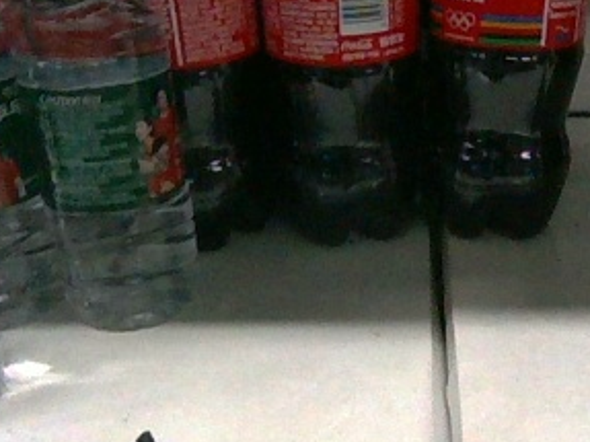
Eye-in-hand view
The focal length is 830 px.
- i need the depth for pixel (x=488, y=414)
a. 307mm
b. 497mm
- a.
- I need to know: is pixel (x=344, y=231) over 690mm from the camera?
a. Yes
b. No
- b.
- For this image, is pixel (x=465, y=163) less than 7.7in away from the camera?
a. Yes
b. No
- b.
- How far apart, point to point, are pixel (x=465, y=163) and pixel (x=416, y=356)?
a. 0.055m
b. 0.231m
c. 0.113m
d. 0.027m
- c.
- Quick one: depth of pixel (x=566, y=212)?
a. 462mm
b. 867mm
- a.
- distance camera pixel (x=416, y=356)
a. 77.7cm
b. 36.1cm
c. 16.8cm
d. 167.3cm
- b.
